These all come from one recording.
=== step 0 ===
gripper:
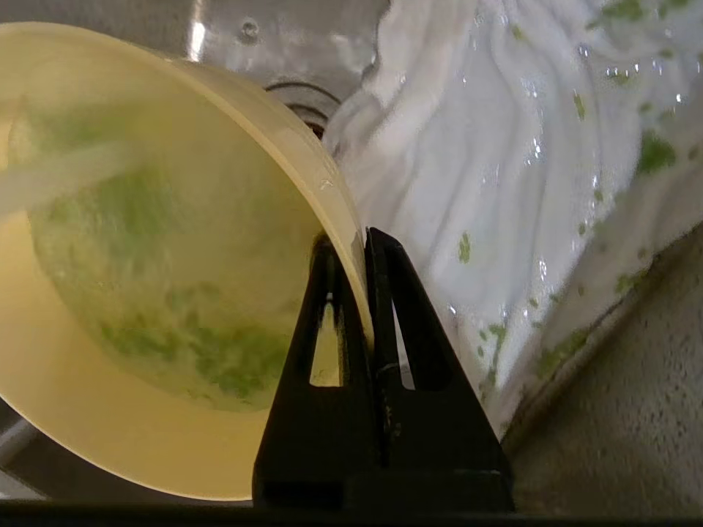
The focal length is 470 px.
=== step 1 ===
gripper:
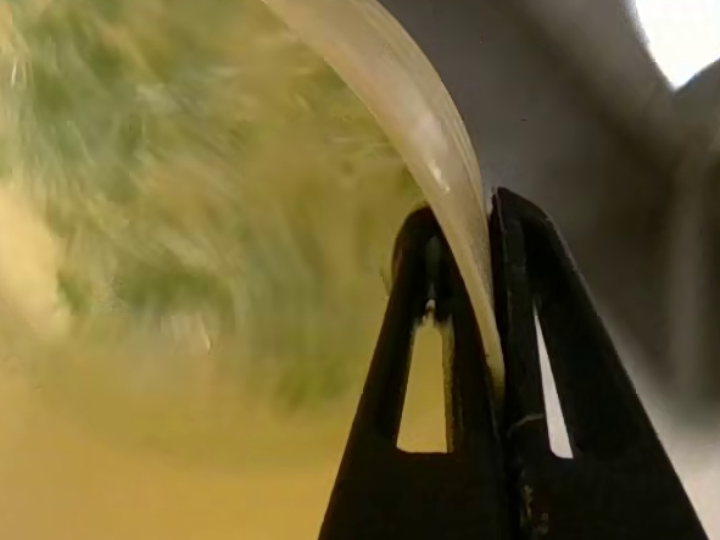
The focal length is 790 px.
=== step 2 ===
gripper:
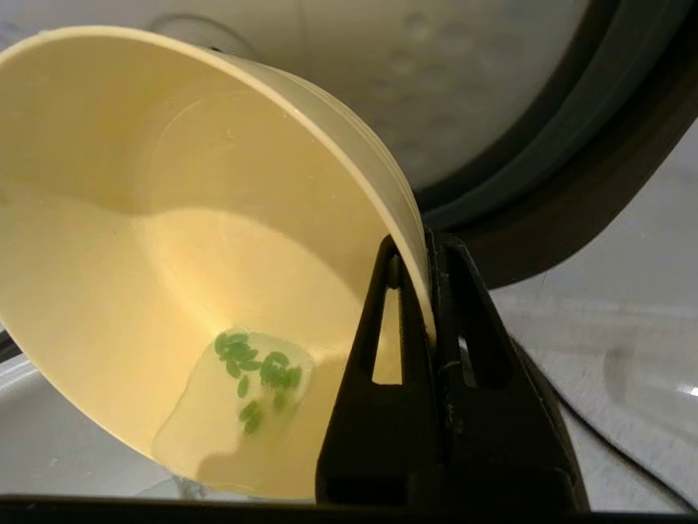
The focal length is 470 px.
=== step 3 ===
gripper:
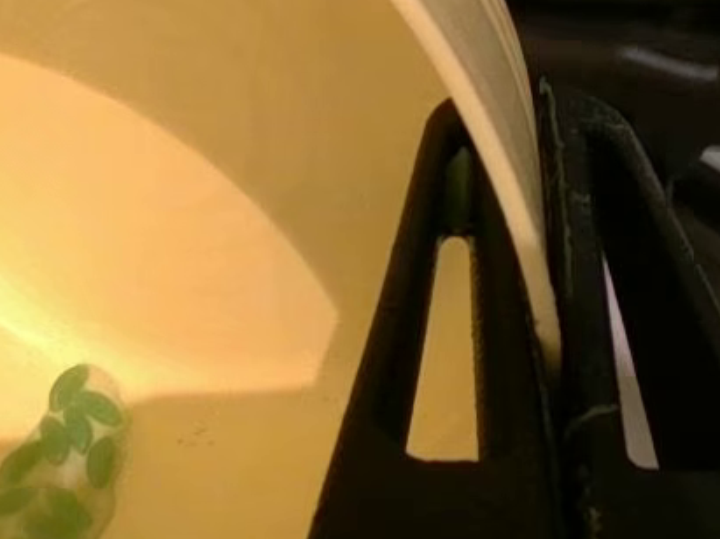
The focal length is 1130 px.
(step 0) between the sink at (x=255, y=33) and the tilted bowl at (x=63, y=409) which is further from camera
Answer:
The sink
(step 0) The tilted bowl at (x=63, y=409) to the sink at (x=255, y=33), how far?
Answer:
28.8cm
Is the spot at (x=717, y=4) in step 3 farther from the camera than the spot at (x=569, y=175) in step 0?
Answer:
No
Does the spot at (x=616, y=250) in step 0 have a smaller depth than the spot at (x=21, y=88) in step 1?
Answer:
No
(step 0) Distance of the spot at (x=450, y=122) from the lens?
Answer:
32.0cm
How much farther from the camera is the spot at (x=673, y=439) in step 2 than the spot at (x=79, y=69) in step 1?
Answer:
18.3cm
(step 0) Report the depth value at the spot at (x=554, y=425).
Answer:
39.2cm
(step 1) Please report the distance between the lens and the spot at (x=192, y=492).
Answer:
17.7cm
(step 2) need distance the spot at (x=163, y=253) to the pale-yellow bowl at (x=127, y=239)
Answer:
1.3cm
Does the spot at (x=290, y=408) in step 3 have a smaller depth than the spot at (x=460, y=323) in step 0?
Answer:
Yes
